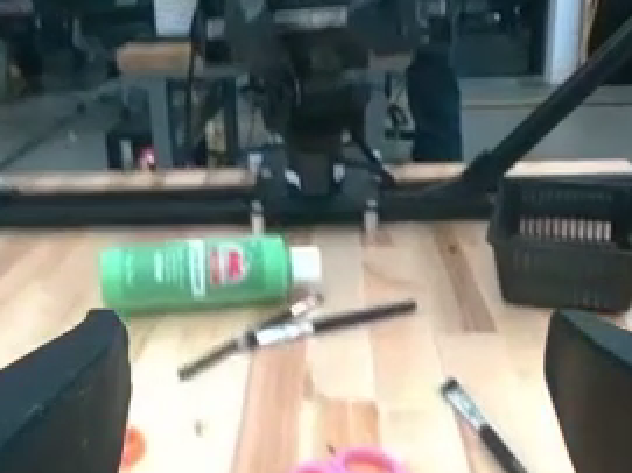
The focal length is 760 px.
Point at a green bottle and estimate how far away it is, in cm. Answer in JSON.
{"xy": [220, 271], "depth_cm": 55.0}
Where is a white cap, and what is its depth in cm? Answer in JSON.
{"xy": [304, 252], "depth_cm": 57.2}
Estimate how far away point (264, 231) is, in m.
0.708
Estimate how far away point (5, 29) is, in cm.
367.5
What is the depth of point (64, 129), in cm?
383.6
